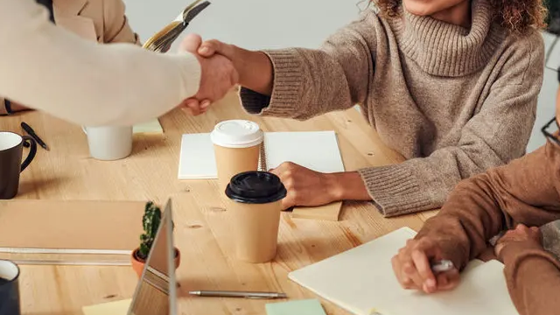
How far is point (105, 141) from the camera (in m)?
1.76
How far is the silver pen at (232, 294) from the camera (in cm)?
127.8
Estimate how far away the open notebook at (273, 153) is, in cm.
181.5
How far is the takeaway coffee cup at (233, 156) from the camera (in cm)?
159.7
